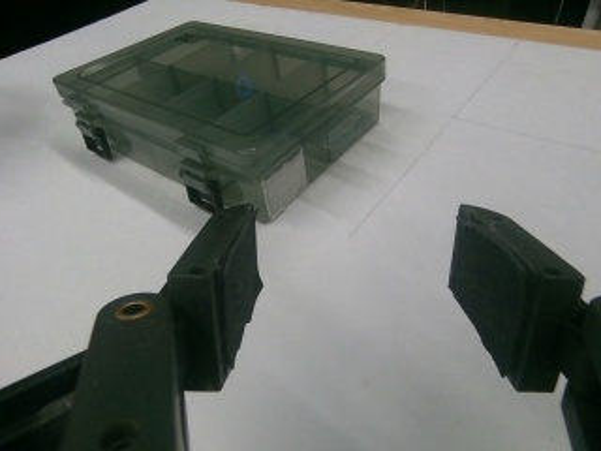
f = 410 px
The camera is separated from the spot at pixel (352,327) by 17.9 cm.
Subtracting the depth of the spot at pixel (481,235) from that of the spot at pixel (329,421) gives 6.5 cm.
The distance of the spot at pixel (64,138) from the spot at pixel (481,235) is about 34.3 cm.
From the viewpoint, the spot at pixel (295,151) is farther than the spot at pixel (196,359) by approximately 14.5 cm.
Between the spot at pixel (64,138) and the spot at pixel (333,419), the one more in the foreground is the spot at pixel (333,419).
